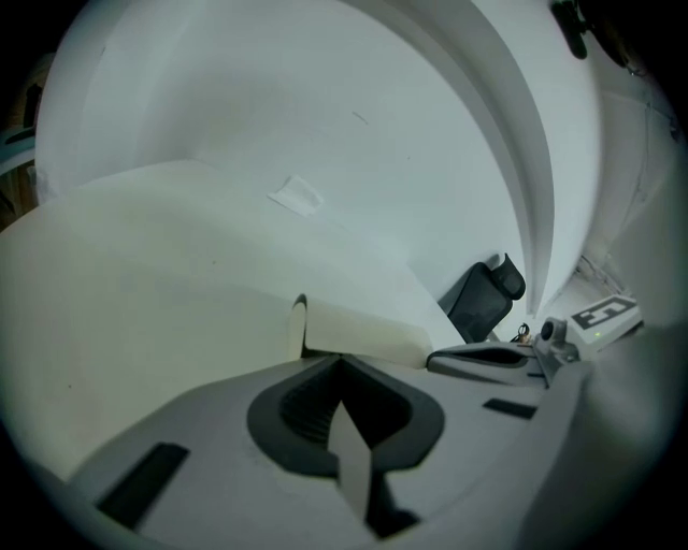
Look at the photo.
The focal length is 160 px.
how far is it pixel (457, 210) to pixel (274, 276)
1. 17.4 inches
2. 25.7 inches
2.
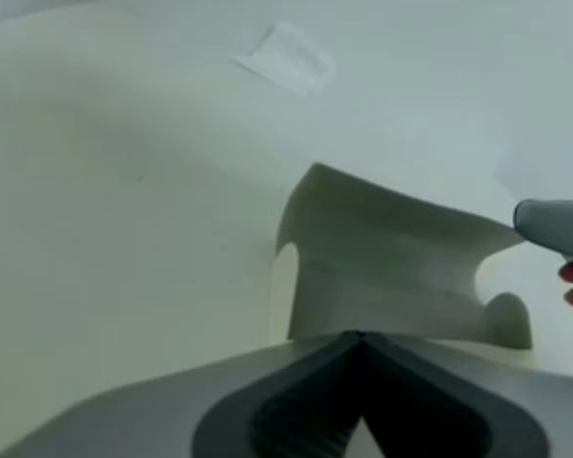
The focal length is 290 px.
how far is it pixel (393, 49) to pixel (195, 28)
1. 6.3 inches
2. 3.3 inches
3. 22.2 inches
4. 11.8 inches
4.
